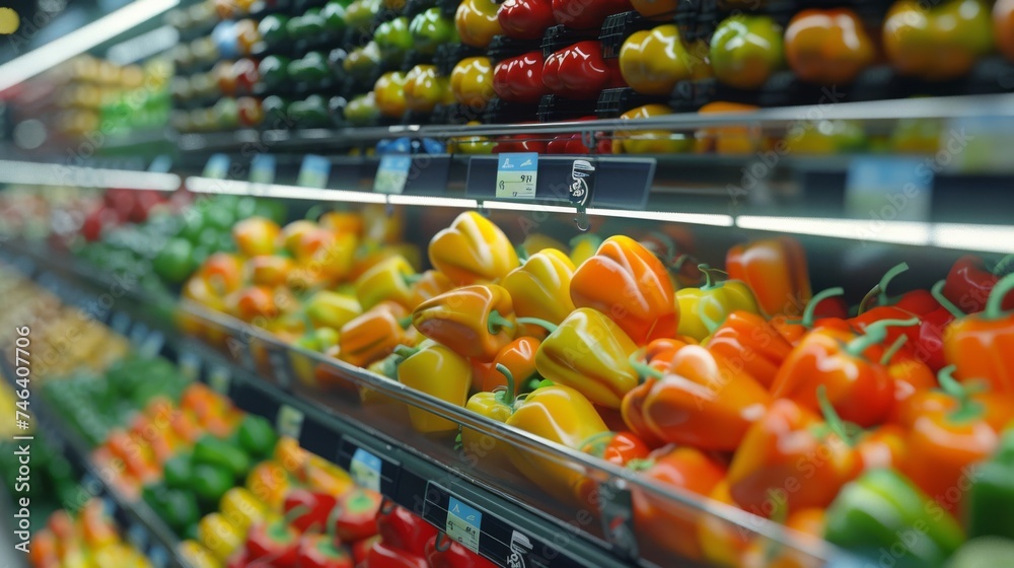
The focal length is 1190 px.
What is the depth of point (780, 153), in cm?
84.6
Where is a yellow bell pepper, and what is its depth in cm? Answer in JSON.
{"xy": [558, 428], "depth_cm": 97.3}
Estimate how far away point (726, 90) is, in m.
0.978
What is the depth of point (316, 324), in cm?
148.6
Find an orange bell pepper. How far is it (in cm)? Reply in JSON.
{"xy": [840, 374], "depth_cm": 80.2}
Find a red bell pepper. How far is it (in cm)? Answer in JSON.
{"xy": [581, 71], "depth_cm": 108.6}
